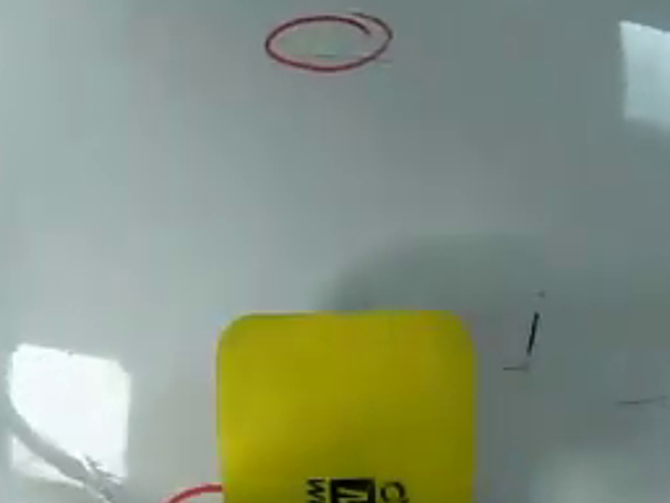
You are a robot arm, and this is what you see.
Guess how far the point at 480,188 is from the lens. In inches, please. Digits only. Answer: 6.3
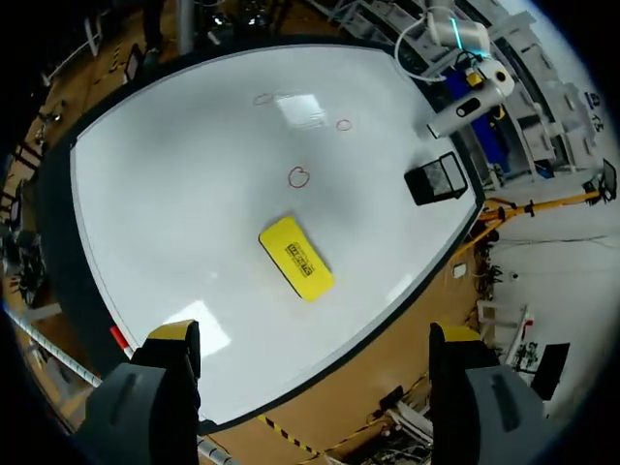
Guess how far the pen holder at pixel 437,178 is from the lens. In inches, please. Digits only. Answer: 12.4
